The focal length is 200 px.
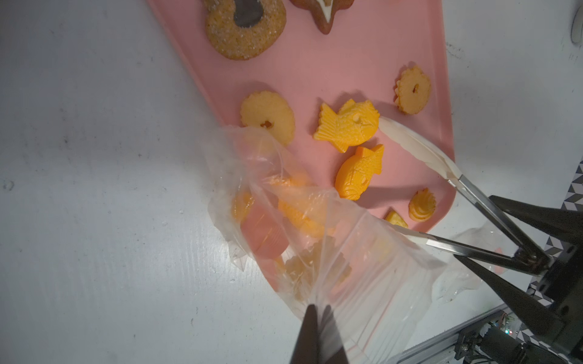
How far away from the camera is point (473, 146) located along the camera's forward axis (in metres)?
0.294

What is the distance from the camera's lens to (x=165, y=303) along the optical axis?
0.162 meters

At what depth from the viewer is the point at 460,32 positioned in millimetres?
229

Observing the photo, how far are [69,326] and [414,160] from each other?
330 mm

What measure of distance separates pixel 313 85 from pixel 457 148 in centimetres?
23.1

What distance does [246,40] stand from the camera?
0.439 ft

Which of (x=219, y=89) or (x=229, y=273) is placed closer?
(x=219, y=89)

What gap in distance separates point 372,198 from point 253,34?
0.578ft

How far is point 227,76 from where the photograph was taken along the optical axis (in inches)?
5.57

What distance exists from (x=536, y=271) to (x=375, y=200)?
15.6cm

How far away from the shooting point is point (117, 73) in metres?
0.119

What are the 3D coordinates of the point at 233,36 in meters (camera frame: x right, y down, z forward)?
(-0.045, -0.093, 0.130)

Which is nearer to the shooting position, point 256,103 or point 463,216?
point 256,103

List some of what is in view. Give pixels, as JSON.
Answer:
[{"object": "clear resealable bag", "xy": [315, 227]}]

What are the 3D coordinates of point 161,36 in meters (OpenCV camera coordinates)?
(-0.087, -0.088, 0.124)

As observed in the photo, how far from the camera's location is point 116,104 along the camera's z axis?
122mm

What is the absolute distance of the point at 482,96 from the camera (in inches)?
10.83

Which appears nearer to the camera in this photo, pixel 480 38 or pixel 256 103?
pixel 256 103
